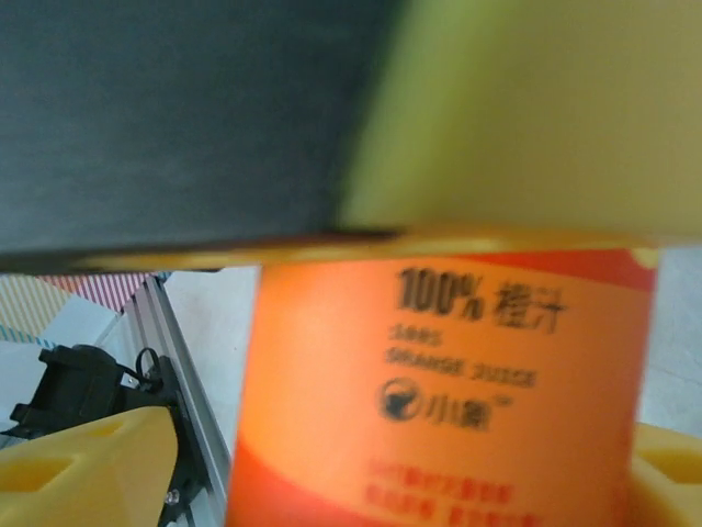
Out of pixel (x=314, y=417) and pixel (x=76, y=363), which is closer in? Answer: Pixel (x=314, y=417).
Give the depth of pixel (x=53, y=471) relative to the camera. Measure in centimetres. Answer: 7.0 cm.
If I'm looking through this camera, how far away is pixel (x=140, y=318), in centimetres? Answer: 64.1 cm.
Work out how far pixel (x=248, y=299) is from the camera's viewpoint. Measure in centimetres. Answer: 48.9 cm.
Depth of pixel (x=645, y=495) from the viewer, in centimetres? Answer: 6.0 cm.
For this image, determine the depth of pixel (x=191, y=380). Measure in centimetres. Answer: 47.8 cm.
